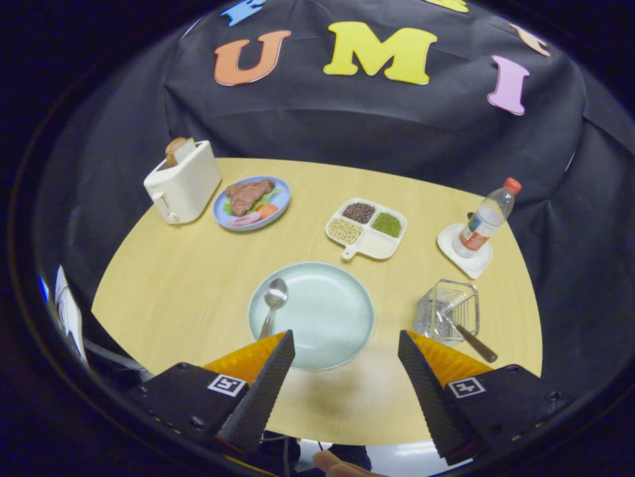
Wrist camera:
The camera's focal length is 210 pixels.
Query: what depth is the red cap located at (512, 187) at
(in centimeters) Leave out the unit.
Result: 23.5
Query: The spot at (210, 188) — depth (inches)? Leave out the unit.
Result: 21.0
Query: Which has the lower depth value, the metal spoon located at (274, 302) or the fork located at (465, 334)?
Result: fork
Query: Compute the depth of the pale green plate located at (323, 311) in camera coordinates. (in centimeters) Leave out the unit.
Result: 33.5
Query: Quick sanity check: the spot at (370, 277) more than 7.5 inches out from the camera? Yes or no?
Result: yes
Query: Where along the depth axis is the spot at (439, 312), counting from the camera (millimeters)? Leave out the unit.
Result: 300
